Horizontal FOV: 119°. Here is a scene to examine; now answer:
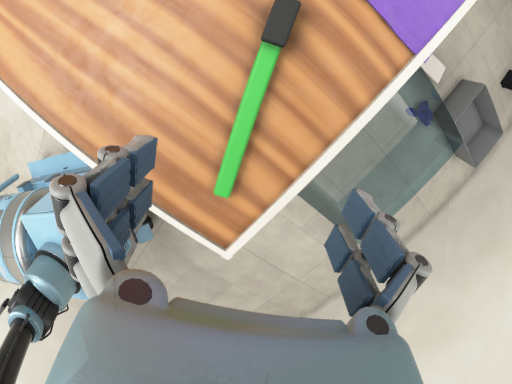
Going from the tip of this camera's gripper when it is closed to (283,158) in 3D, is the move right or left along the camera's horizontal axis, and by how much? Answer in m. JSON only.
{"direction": "right", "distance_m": 0.042}

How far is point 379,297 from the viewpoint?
6.9 centimetres

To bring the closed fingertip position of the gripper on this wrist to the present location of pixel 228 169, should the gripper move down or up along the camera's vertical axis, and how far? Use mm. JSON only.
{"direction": "up", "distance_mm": 34}

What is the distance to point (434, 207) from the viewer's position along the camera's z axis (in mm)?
1267

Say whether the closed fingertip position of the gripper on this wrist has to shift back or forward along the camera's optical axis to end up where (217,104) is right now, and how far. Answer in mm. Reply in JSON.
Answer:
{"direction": "forward", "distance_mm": 152}

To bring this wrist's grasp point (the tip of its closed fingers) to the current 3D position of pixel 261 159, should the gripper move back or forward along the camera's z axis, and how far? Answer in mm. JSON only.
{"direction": "forward", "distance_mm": 189}

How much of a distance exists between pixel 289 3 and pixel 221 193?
0.871 ft

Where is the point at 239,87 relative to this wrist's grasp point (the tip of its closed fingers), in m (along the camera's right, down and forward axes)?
(-0.017, -0.135, 0.142)

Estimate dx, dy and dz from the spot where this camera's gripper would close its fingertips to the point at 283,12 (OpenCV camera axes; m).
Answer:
(0.035, -0.205, 0.076)

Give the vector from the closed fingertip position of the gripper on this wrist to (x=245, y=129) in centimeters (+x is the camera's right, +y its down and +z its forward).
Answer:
(-1.0, -8.3, 15.7)

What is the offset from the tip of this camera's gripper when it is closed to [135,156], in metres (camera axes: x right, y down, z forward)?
(-0.053, -0.020, -0.043)

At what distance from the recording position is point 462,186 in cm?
117.8

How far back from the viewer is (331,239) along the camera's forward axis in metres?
0.157

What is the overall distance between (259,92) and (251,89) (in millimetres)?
10

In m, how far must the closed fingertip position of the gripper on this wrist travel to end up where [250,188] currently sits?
0.211

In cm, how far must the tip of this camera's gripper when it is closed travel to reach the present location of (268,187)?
21.1

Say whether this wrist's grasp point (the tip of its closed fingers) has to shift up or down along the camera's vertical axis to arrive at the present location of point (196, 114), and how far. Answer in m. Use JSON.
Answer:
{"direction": "up", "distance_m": 0.105}

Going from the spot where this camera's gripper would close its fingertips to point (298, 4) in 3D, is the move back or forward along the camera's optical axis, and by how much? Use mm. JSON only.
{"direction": "forward", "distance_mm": 70}

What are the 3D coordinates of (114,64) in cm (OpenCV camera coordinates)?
(-19.3, -17.4, 26.6)
